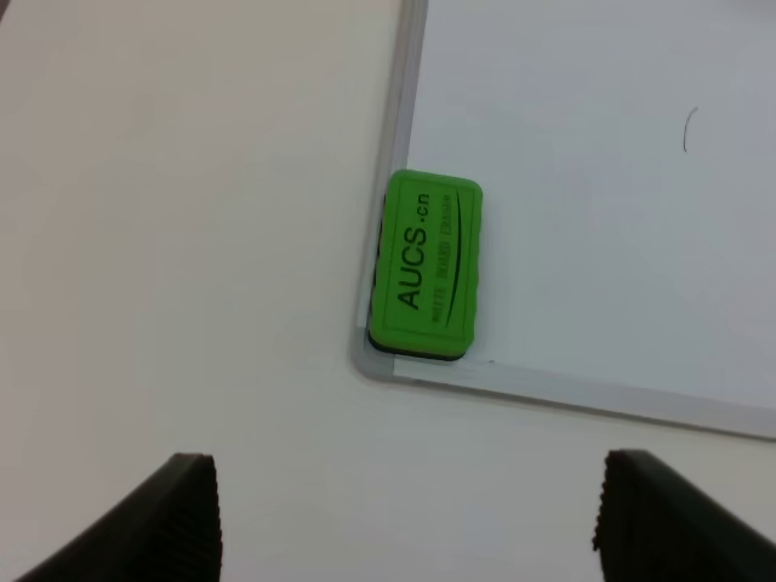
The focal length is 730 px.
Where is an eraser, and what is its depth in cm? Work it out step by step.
Position in the image: (426, 264)
Opposite edges: (377, 259), (477, 271)
Size in the image = sqrt((477 - 377)^2 + (271 - 259)^2) = 101 px
Real size ≈ 5.5 cm
Depth = focal length * real size / size in the image = 730 * 5.5 / 101 = 39.8 cm
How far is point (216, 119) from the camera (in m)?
0.443
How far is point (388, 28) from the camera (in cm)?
48.7
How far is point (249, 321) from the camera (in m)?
0.401
